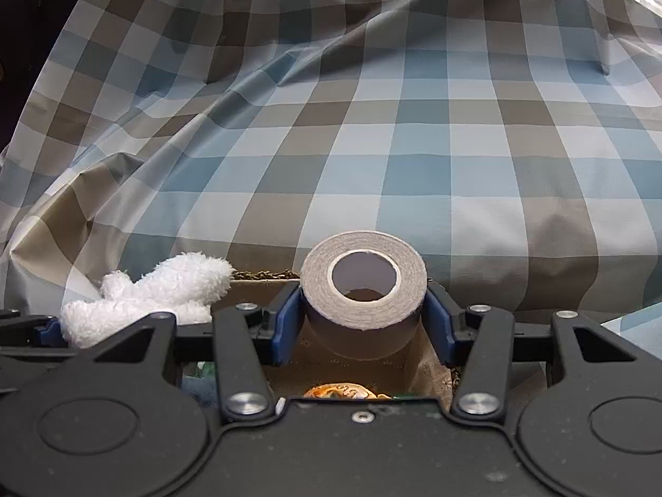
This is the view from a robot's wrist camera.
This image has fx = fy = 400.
Across the image, toward the cloth at (465, 93), which way does the white plush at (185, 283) need to go? Left or right?
A: left
B: right
B

Compared to the cloth at (465, 93), is the tape roll down or up on screen?
A: down
B: up
A

Compared with the cloth at (465, 93), is the white plush closer to the camera or farther from it?
A: closer
B: farther
A

Is the measured width of the tape roll below 90 millimeters?
A: No
B: Yes
B

To end up at the cloth at (465, 93), should the tape roll be nudged left or right?
A: right
B: left
A

Ignoring left and right, is the white plush up or down from the cloth at (465, 93) in the picture?
A: down
B: up
A

Which is it for the tape roll to reach the cloth at (465, 93): farther from the camera, or closer to it?
A: farther
B: closer
A

